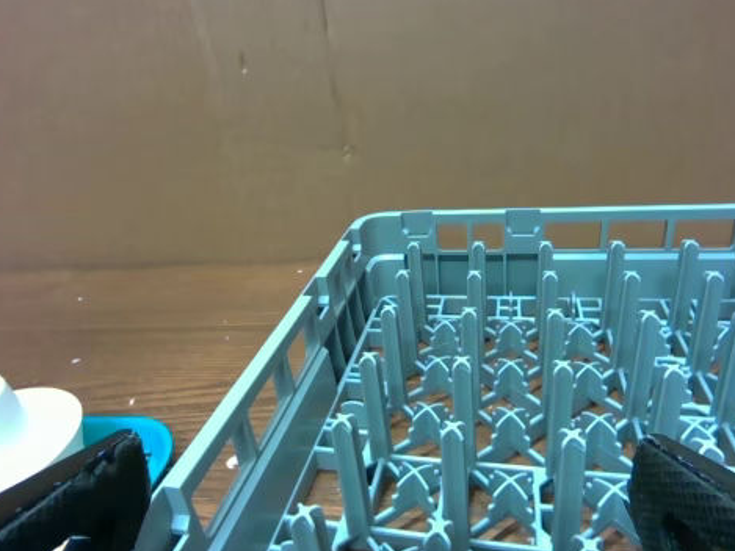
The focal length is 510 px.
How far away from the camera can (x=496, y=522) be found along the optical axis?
0.896 feet

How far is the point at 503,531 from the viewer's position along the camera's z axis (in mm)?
274

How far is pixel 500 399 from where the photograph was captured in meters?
0.380

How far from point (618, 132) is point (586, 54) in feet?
0.292

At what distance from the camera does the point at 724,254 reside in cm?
40.3

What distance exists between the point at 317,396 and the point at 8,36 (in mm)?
584

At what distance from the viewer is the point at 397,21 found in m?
0.518

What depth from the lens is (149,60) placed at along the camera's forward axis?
0.580m

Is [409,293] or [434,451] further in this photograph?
[409,293]

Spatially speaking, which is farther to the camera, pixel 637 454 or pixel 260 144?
pixel 260 144

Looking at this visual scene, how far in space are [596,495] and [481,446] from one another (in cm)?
8.6

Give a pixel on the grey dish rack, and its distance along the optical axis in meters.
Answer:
[597,403], 0.360 meters

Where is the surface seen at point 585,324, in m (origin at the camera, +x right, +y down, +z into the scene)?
(0.191, 0.043, 0.437)

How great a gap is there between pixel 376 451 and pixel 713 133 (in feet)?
1.585

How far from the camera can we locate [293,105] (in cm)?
57.5

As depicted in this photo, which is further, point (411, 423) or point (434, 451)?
point (411, 423)

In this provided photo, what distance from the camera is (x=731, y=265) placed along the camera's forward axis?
0.404 meters

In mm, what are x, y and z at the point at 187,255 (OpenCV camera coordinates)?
(-242, -27, 695)
